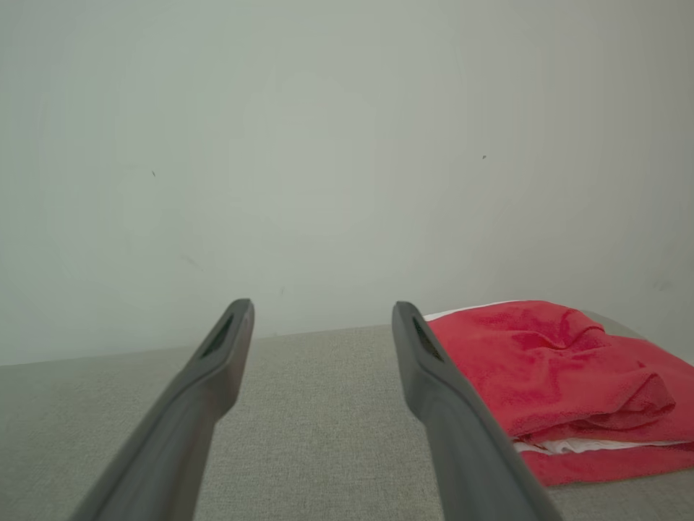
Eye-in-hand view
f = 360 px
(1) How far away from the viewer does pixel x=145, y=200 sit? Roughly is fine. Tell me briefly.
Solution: Roughly 60 cm from the viewpoint.
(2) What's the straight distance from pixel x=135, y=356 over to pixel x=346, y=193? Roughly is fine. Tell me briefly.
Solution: Somewhere around 41 cm.
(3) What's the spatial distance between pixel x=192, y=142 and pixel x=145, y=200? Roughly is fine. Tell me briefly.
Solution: Roughly 13 cm.
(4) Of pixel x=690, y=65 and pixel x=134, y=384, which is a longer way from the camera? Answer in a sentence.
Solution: Pixel x=690, y=65 is further away.
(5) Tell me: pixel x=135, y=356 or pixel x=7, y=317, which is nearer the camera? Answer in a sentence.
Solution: Pixel x=135, y=356 is nearer the lens.
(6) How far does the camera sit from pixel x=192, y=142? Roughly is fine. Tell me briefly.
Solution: Somewhere near 57 cm.
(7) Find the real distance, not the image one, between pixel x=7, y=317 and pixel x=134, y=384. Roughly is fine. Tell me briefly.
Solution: Close to 50 cm.
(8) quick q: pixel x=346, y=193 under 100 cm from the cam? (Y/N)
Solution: Y
